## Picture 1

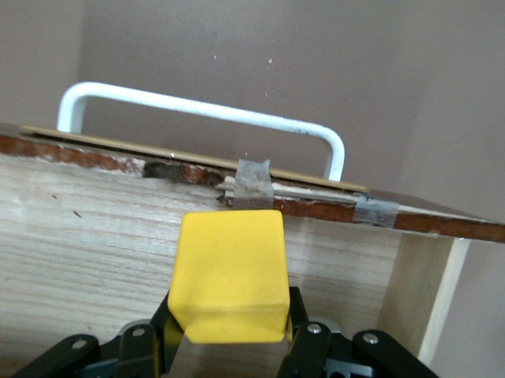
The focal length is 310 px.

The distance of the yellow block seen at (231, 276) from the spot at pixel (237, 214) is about 28 mm.
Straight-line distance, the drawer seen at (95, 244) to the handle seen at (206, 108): 130 mm.
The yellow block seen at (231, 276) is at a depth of 131 mm.
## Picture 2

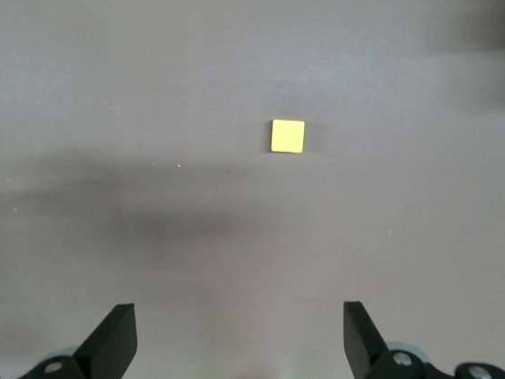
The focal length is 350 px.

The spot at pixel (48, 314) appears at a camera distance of 697 mm.
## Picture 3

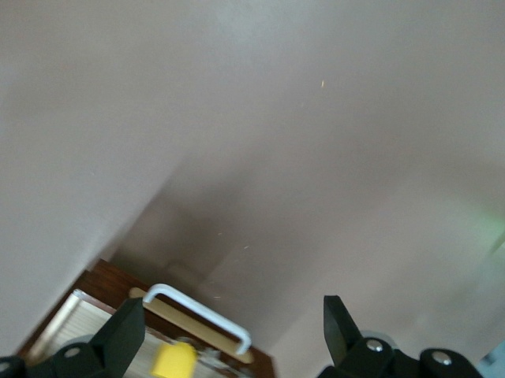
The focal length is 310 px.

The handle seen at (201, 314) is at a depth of 416 mm.
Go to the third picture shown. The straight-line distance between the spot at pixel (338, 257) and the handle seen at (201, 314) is 295 mm.
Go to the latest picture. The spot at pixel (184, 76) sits 466 mm from the camera.
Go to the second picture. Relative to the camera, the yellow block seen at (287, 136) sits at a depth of 556 mm.
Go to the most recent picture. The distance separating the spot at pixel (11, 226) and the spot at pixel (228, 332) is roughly 406 mm.
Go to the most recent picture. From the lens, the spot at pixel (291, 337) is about 641 mm away.
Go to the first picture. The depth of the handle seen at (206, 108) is 169 mm.
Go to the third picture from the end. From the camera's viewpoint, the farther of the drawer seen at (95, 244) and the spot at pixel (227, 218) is the drawer seen at (95, 244).
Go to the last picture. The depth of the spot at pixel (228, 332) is 456 mm.
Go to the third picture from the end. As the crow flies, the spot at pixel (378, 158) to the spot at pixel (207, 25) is 225 mm.
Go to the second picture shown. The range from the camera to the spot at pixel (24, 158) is 630 mm.
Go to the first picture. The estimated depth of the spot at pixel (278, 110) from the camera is 317 mm.
